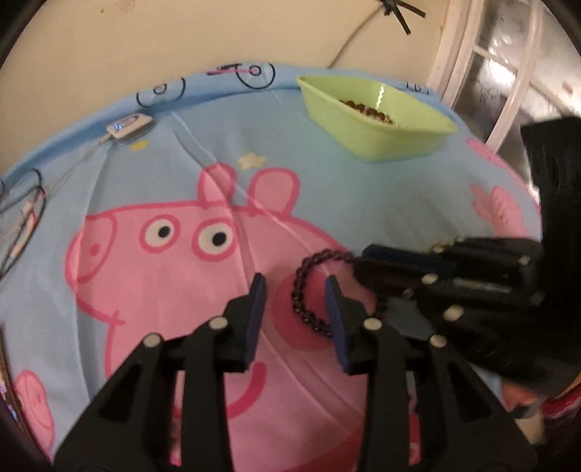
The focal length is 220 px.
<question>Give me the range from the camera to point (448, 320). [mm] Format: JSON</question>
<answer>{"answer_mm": 66}</answer>
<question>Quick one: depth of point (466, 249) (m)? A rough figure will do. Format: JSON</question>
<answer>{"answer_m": 0.11}</answer>
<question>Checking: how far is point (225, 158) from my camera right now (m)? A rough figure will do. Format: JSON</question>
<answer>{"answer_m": 0.20}</answer>
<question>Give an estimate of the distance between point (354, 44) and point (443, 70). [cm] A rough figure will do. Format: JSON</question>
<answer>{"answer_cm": 33}</answer>
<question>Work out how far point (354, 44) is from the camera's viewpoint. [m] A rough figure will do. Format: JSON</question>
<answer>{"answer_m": 0.34}</answer>
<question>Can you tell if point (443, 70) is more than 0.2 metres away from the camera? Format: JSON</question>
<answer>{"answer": true}</answer>
